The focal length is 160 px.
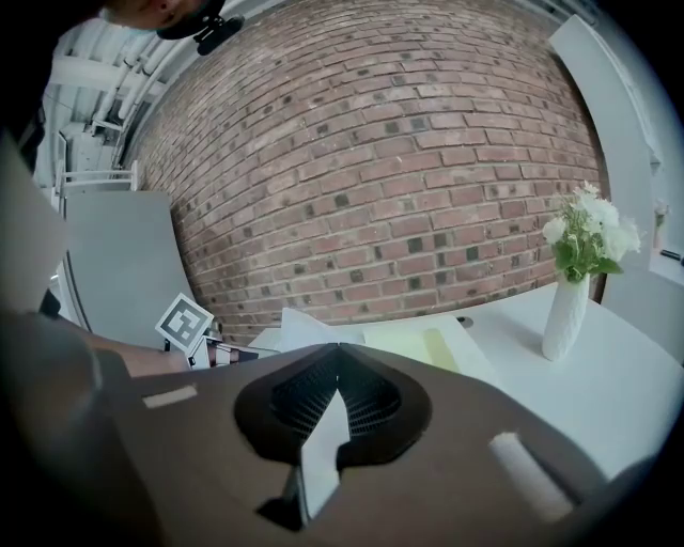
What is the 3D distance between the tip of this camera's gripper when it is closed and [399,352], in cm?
34.0

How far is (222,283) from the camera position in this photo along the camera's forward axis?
2.095 ft

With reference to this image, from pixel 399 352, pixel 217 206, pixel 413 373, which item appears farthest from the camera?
pixel 217 206

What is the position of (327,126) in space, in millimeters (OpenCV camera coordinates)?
(-43, -432, 396)

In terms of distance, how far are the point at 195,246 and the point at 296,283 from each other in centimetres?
58.0

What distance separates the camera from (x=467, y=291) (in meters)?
0.45

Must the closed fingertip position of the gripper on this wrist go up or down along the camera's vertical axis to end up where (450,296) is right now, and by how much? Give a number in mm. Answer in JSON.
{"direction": "down", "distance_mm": 37}

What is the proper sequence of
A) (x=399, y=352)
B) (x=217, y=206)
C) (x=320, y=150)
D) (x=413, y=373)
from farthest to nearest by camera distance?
1. (x=217, y=206)
2. (x=320, y=150)
3. (x=399, y=352)
4. (x=413, y=373)

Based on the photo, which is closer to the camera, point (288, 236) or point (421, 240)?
point (421, 240)

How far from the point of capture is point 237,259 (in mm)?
584

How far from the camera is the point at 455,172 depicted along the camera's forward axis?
0.37m

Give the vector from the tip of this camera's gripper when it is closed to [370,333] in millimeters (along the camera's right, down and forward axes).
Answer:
(83, 122, 306)

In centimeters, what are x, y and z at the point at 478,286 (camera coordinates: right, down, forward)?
(44.8, 6.0, 43.8)

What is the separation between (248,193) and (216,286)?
1.530ft

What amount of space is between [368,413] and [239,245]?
66.5 cm

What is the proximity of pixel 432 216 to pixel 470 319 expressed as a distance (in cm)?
32.4

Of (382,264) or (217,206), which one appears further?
(217,206)

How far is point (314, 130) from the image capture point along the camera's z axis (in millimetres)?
406

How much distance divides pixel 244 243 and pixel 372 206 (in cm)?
48.0

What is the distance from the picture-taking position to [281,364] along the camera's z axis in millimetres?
70

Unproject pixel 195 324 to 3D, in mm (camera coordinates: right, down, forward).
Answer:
(-201, 76, 170)

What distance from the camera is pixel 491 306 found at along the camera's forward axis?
1.339 ft

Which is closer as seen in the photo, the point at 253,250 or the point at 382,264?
the point at 382,264

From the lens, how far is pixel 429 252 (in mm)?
445

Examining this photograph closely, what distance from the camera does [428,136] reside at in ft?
1.16

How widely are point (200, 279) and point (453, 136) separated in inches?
46.81

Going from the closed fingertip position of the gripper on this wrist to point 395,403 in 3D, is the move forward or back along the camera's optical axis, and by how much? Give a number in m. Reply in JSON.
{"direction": "back", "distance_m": 0.055}
